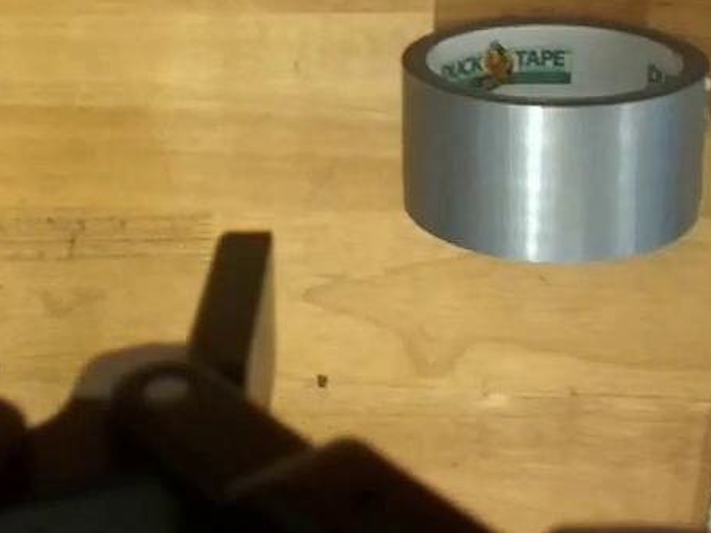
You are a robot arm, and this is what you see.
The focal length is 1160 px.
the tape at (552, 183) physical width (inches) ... 3.5
